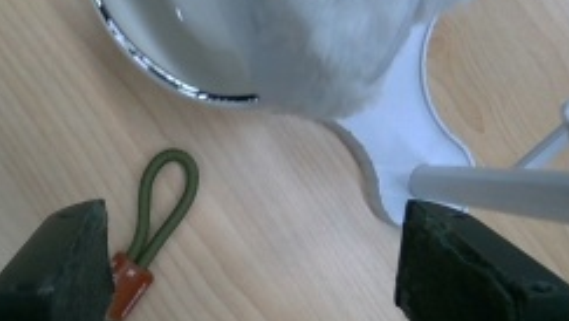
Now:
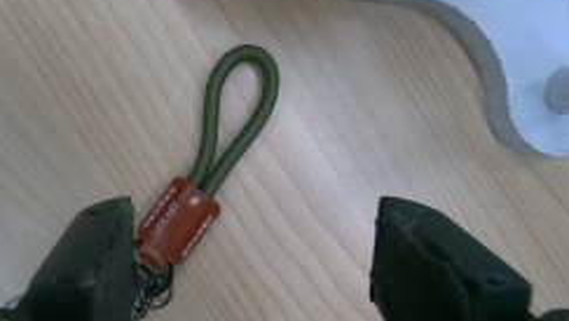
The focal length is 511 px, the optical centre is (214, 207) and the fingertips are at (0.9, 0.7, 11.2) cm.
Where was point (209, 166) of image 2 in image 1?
[144, 243]
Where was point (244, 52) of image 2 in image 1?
[172, 154]
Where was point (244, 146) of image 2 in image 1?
[172, 227]
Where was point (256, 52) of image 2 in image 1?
[180, 154]
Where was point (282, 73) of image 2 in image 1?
[201, 170]
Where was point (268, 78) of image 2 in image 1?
[190, 174]
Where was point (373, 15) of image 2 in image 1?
[275, 123]
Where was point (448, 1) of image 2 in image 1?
[331, 117]
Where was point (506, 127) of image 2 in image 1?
[381, 209]
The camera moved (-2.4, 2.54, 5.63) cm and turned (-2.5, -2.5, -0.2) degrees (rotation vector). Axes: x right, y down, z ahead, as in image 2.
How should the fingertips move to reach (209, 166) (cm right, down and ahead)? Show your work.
Same point in image 1: (144, 243)
Lens distortion: small
Without the rotation = (144, 243) rotated by (2.5, 2.5, 0.2) degrees = (167, 220)
Shift in y = 220 - 166 = 54 px
Pixels from centre = 220 - 207 = 13 px
Depth = (focal length * move down - pixels from centre * move ahead) / shift = (511 * 2.54 - 13 * 5.63) / 54 = (1297.94 - 73.19) / 54 = 1224.75 / 54 = 22.7 cm
Right of the camera = (x - centre x) * depth / focal length = (209 - 214) * 22.7 / 511 = -0.2 cm
Down from the camera = (y - centre y) * depth / focal length = (166 - 207) * 22.7 / 511 = -1.8 cm
Offset = (right, down, depth) - fingertips = (-0.2, -1.8, 22.7) - (0.9, 0.7, 11.2) = (-1.1, -2.5, 11.5) cm
Between the fingers? no
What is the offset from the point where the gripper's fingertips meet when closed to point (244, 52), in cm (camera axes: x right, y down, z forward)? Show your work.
Same point in image 1: (172, 154)
Lens distortion: small
Without the rotation = (172, 154) rotated by (2.5, 2.5, 0.2) degrees = (194, 131)
Shift in y = 131 - 52 = 79 px
Pixels from centre = 131 - 207 = -76 px
Depth = (focal length * move down - pixels from centre * move ahead) / shift = (511 * 2.54 - (-76) * 5.63) / 79 = (1297.94 - (-427.88)) / 79 = 1725.82 / 79 = 21.8 cm
Right of the camera = (x - centre x) * depth / focal length = (244 - 214) * 21.8 / 511 = 1.3 cm
Down from the camera = (y - centre y) * depth / focal length = (52 - 207) * 21.8 / 511 = -6.6 cm
Offset = (right, down, depth) - fingertips = (1.3, -6.6, 21.8) - (0.9, 0.7, 11.2) = (0.4, -7.3, 10.6) cm
Between the fingers? no
